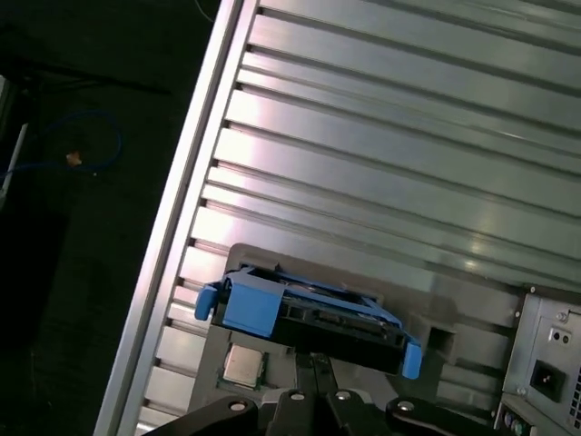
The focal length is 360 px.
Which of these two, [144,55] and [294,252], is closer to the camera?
[294,252]

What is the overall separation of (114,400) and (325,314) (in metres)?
0.27

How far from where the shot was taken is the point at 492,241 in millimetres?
337

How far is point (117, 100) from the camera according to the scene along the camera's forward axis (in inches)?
46.70

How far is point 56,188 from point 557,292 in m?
1.34

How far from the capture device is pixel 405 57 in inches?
13.61

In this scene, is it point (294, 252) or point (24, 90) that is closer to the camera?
point (294, 252)

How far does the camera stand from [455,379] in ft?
1.09

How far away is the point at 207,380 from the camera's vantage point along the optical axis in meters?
0.33

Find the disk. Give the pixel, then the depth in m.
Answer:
(319, 319), 0.187 m

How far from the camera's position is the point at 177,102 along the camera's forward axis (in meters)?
1.18

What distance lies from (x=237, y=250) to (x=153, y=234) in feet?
0.28

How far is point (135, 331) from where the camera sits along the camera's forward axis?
341 millimetres

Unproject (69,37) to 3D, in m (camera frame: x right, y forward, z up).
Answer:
(-0.757, 1.213, 0.630)

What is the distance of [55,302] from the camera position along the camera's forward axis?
1148mm

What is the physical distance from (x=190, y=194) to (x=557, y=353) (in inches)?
13.64

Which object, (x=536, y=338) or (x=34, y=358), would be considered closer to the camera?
(x=536, y=338)

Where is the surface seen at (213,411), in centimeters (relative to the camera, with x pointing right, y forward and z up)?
(-2.2, 10.3, -5.5)
